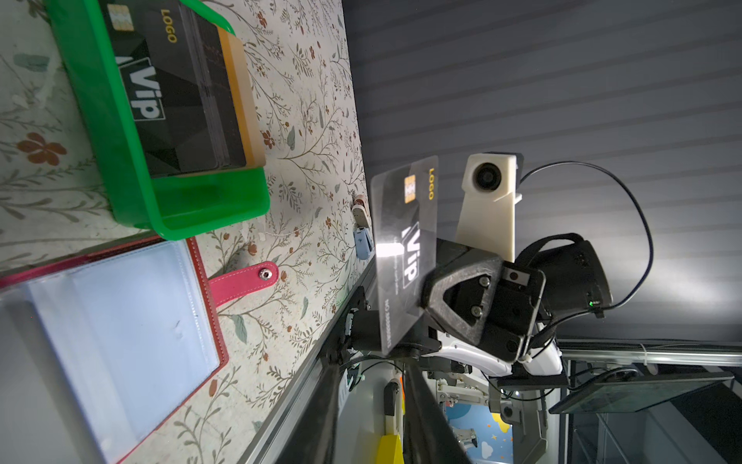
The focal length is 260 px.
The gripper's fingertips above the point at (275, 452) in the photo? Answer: yes
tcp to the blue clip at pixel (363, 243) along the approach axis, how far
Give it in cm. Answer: 40.7 cm
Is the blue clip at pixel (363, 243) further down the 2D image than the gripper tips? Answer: no
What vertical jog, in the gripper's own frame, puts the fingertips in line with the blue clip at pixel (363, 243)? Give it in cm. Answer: down 16.9 cm
